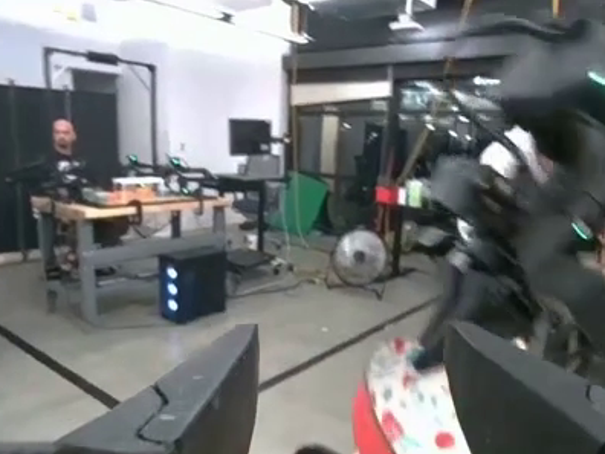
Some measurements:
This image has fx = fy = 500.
Is the tool tip left of the floral bowl located at column 422, row 439?
Yep
Depth reading at the floral bowl located at column 422, row 439? Spell it out.
Three hundred nine millimetres
Wrist camera view: which way, up or down, to aim the gripper at the floral bowl located at column 422, row 439?
Down
